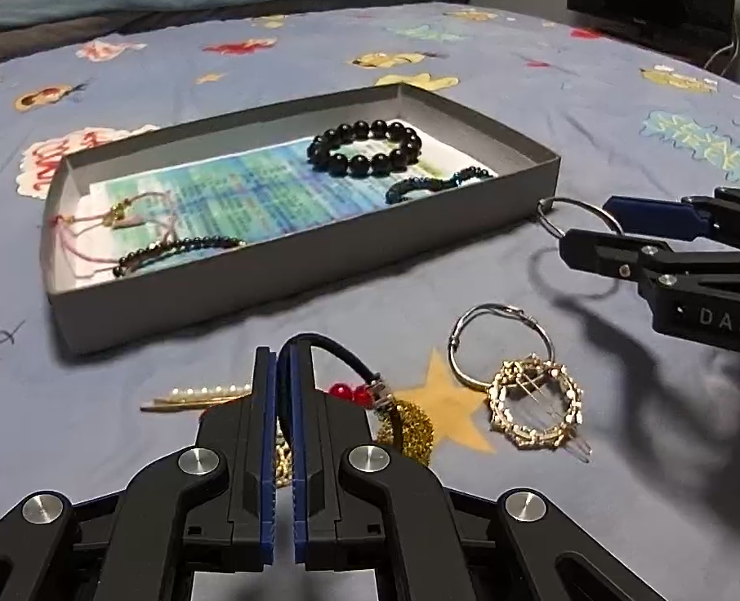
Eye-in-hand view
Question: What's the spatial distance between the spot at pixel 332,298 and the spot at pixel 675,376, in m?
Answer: 0.166m

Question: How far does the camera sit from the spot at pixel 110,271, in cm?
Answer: 24.9cm

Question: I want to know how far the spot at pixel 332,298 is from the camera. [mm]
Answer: 236mm

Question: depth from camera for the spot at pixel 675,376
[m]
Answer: 0.195m

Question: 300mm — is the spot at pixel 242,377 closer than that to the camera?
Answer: Yes

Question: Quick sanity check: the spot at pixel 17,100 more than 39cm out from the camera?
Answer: Yes

